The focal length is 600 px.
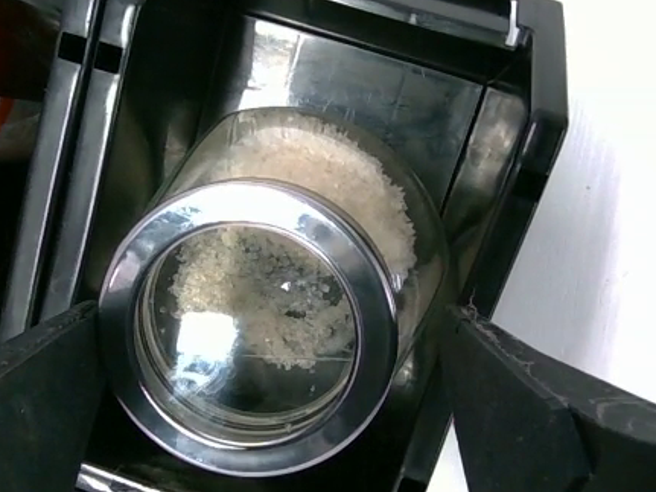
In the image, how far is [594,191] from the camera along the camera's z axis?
22.6 cm

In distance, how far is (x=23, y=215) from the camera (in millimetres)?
159

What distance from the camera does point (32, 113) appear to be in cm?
18.8

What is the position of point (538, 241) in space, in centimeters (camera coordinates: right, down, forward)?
(7.9, -0.2, 23.1)

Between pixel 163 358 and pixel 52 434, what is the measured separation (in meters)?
0.030

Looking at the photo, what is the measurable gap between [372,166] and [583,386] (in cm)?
8.0

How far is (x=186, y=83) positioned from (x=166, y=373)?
0.105 metres

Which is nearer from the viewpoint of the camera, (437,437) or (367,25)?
(437,437)

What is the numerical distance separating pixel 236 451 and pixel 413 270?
0.200 feet

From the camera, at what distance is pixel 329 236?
12.0 cm

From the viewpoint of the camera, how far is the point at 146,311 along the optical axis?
133 mm

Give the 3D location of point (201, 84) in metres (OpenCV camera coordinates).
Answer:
(-0.046, -0.058, 0.213)

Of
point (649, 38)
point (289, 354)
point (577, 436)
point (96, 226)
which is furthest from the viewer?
point (649, 38)

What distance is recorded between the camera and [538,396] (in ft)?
0.296

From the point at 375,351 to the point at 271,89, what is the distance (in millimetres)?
132

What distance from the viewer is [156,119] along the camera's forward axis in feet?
0.601

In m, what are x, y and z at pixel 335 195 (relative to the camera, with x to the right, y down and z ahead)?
(0.002, -0.011, 0.138)

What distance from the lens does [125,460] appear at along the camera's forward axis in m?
0.175

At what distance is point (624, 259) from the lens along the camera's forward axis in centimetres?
23.0

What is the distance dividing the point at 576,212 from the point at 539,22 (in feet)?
0.261

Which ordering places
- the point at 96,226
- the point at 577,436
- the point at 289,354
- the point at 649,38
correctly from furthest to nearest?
the point at 649,38 → the point at 96,226 → the point at 289,354 → the point at 577,436

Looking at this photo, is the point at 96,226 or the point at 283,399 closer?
the point at 283,399

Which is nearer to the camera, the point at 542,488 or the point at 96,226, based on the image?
the point at 542,488
